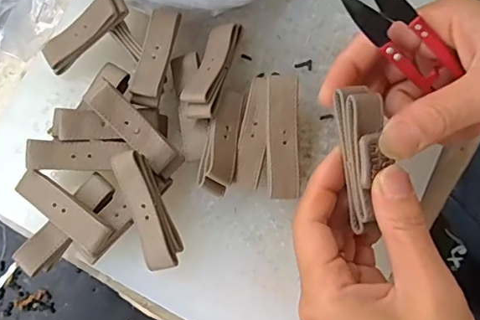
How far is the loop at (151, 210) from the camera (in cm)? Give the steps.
Edges: (125, 150), (169, 268)
Actual span ≈ 7.0 cm
Span in pixels = √((169 − 125)² + (268 − 150)²) = 126 px
Focal length ≈ 500 px
Distance = focal length × actual span ÷ span in pixels = 500 × 7.0 ÷ 126 = 27.8 cm
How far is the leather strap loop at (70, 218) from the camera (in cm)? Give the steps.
Edges: (22, 175), (105, 247)
Actual span ≈ 6.2 cm
Span in pixels = √((105 − 22)² + (247 − 175)²) = 110 px
Distance = focal length × actual span ÷ span in pixels = 500 × 6.2 ÷ 110 = 28.2 cm
